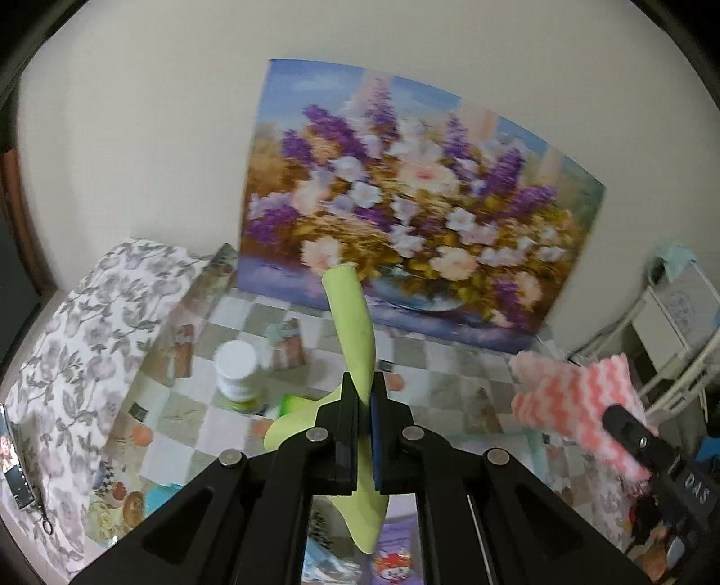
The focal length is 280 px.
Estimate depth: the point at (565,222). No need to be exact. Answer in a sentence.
From the viewpoint of this photo, the point at (565,222) is 36 cm away.
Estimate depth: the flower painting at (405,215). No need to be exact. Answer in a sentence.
From the viewpoint of this photo, the flower painting at (405,215) is 38 cm away.
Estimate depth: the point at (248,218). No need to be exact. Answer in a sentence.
From the viewpoint of this photo, the point at (248,218) is 39 cm away.
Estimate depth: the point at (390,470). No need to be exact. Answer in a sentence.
From the viewpoint of this photo, the point at (390,470) is 7 cm away.
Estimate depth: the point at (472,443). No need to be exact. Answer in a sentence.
From the viewpoint of this photo, the point at (472,443) is 34 cm away.
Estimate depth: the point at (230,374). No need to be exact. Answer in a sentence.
From the viewpoint of this photo, the point at (230,374) is 25 cm away.
